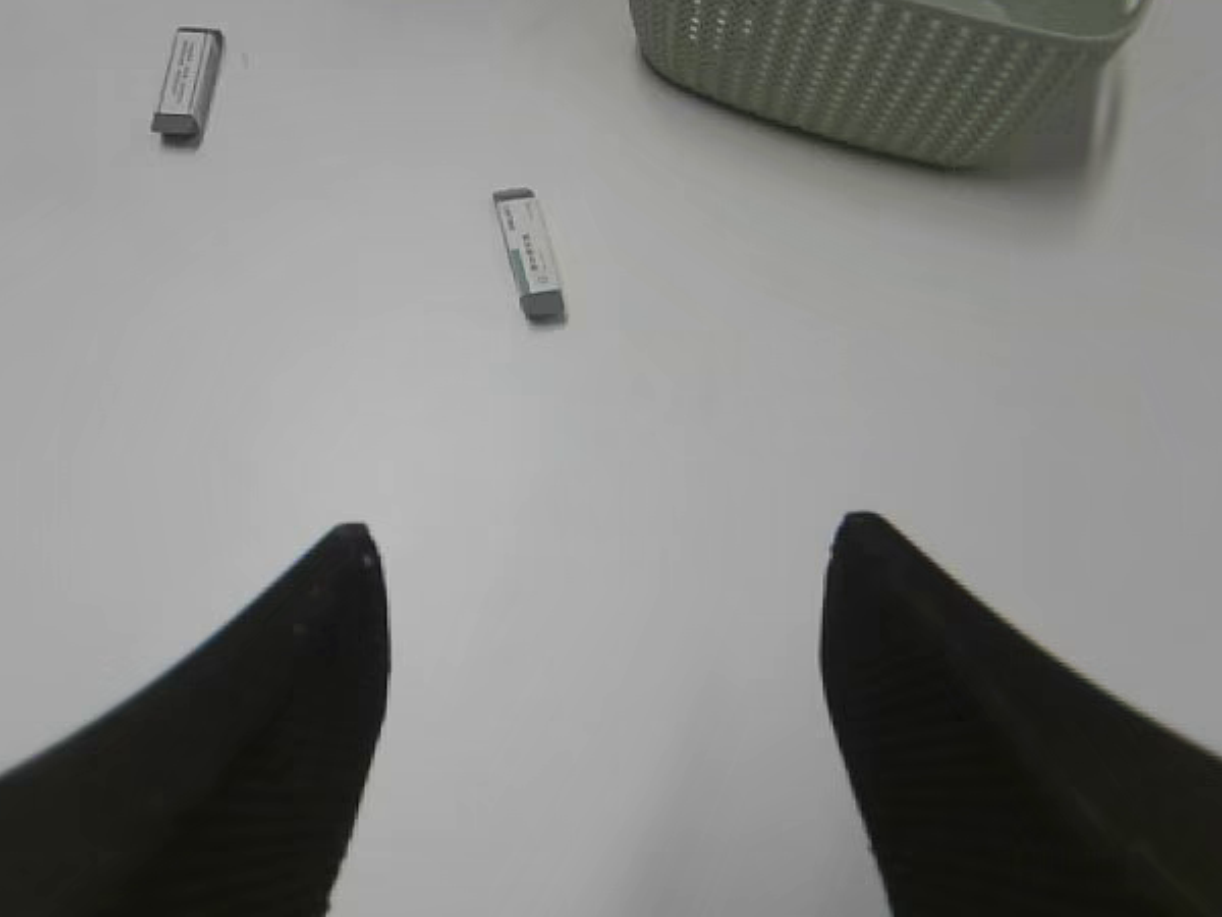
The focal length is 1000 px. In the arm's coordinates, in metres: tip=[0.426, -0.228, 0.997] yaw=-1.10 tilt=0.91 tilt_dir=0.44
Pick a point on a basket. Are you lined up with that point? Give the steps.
Basket: at (919, 49)
Spot straight below the gripper: (573, 793)
Gap right in the image ≈ 0.126 m
Gap up in the image ≈ 0.252 m
Image right, in the arm's axes = (cos(yaw), sin(yaw)) = (cos(-1.10), sin(-1.10)) = (0.454, -0.891)
Image up, in the arm's axes = (-sin(yaw), cos(yaw)) = (0.891, 0.454)
Move = gap right × image right + gap up × image up = 0.126 × (0.454, -0.891) + 0.252 × (0.891, 0.454) = (0.282, 0.002) m
Target = tip + move = (0.426, -0.228) + (0.282, 0.002) = (0.708, -0.226) m
Distance to move = √(0.282² + 0.002²) = 0.282 m
Lined up (within 0.02 m)? 0.282 ≥ 0.02, so no
